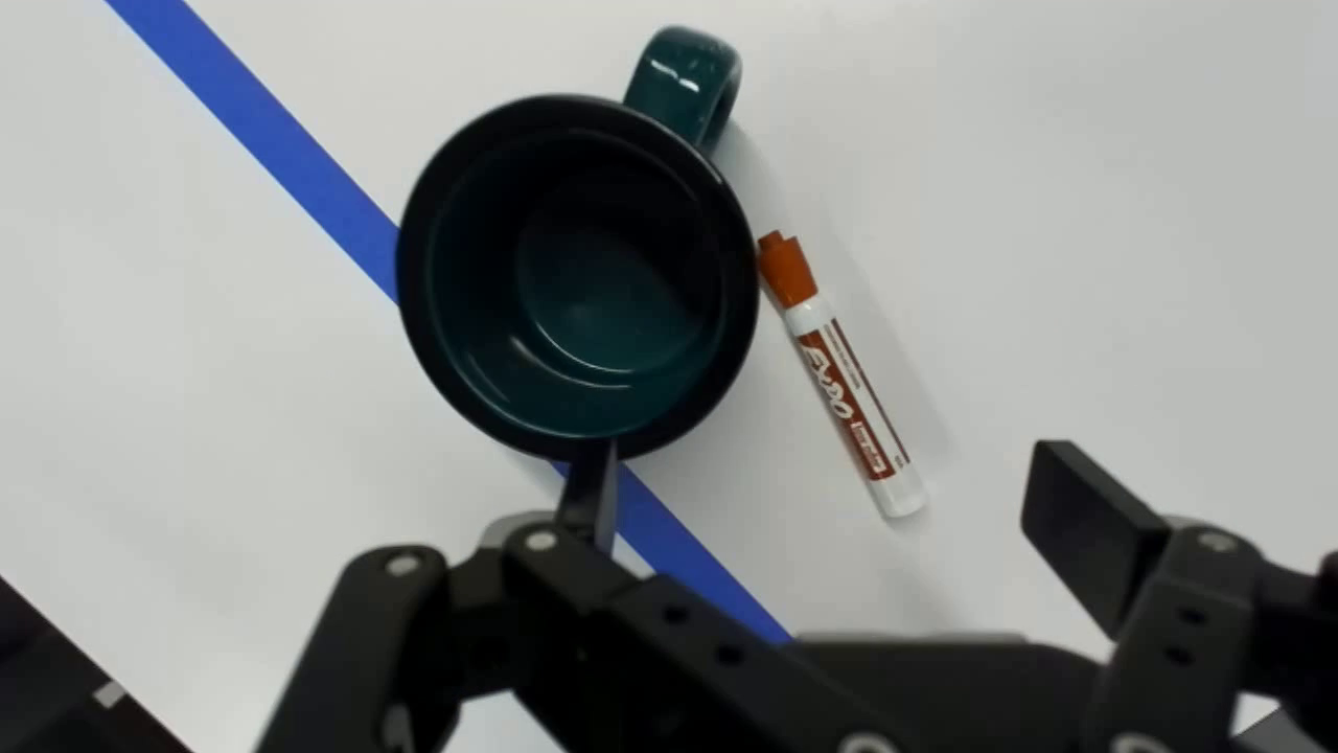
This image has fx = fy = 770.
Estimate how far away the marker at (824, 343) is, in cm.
30.0
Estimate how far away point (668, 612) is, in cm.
9.2
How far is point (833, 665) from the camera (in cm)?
9.1
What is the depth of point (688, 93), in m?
0.210
